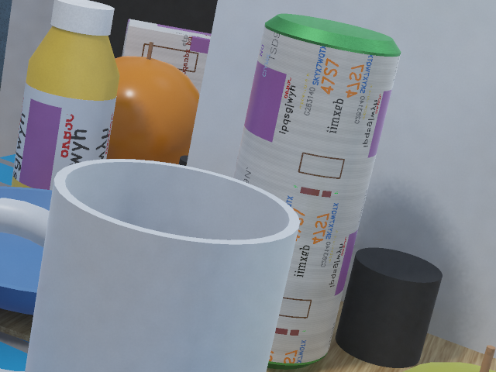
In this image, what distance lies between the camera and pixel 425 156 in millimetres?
443

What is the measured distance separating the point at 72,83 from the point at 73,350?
0.796 ft

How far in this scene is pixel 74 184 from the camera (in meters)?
0.29

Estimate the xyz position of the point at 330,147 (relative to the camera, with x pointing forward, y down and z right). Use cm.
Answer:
(36.0, -1.4, 3.0)

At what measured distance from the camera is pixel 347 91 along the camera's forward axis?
35.5 cm

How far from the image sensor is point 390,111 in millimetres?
448

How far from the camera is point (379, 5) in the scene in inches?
17.40

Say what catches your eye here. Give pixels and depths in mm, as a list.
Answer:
- can (315, 159): 361 mm

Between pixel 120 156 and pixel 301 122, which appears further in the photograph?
pixel 120 156

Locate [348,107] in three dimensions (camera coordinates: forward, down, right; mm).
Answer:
(357, -29, 36)

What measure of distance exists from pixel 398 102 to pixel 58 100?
166 mm

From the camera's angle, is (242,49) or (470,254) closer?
(470,254)

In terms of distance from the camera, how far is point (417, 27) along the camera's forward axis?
436 millimetres

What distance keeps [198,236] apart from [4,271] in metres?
0.14

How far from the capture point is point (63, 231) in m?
0.26

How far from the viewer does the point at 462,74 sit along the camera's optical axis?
0.43m

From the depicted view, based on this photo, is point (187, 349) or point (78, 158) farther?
point (78, 158)

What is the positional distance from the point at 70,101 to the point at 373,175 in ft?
0.50
